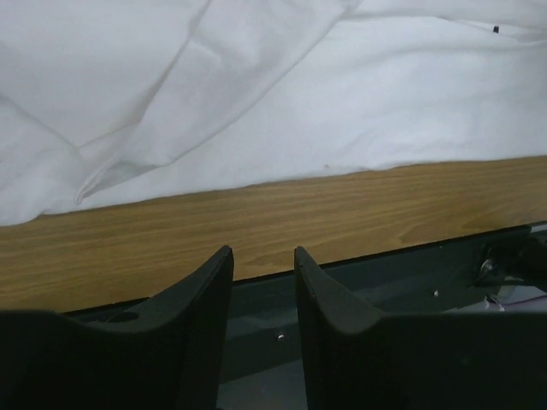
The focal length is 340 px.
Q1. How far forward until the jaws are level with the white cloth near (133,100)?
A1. 10.2 cm

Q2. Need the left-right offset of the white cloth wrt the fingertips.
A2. left: 8.1 cm

